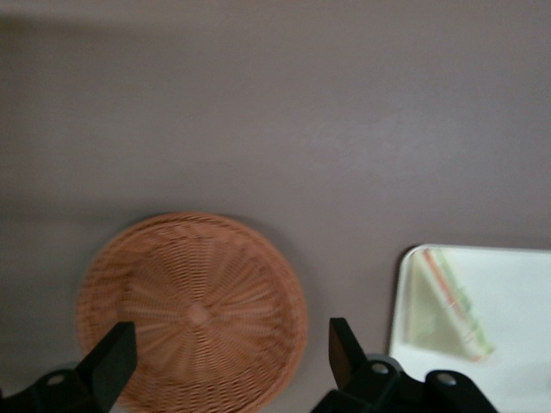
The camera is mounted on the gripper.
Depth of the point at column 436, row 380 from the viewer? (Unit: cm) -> 9.7 cm
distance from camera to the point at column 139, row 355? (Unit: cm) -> 47.4 cm
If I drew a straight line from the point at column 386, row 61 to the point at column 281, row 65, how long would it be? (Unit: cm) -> 14.2 cm
